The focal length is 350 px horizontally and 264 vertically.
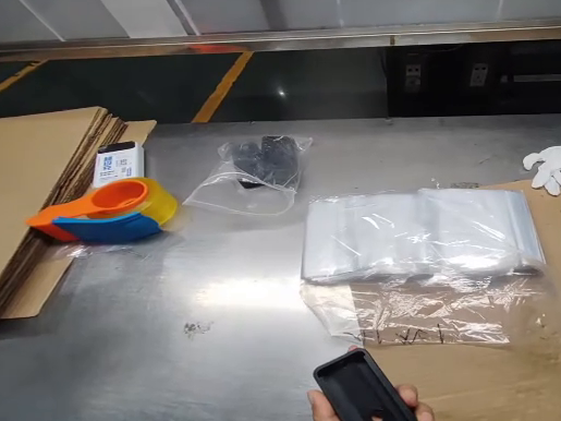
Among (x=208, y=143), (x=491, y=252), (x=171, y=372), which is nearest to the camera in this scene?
(x=491, y=252)

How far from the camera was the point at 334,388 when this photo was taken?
0.828ft

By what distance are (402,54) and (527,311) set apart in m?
0.751

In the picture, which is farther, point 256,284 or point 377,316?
point 256,284

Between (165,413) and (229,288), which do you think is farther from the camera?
(229,288)

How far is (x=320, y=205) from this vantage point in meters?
0.515

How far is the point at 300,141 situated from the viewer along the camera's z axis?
0.653 m

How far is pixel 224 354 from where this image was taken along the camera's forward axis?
1.347ft

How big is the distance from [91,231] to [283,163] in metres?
0.303

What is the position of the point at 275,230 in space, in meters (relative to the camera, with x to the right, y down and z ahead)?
(-0.002, 0.041, 0.532)

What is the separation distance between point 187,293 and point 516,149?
582 mm

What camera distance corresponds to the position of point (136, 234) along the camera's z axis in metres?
0.581

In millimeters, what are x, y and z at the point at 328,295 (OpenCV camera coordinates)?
(60, 142, 422)

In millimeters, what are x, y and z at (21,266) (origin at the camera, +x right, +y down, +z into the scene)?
(-343, 110, 588)

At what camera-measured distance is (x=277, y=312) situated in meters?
0.429

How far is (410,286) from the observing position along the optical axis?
388mm

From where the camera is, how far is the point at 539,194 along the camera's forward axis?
17.17 inches

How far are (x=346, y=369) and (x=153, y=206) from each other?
0.440 metres

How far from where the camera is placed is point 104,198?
0.599 m

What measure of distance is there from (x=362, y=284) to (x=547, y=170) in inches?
14.62

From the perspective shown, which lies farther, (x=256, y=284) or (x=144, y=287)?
(x=144, y=287)

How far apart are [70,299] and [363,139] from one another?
540mm

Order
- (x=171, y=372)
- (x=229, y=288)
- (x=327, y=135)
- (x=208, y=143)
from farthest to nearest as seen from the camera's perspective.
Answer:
(x=208, y=143) > (x=327, y=135) > (x=229, y=288) > (x=171, y=372)
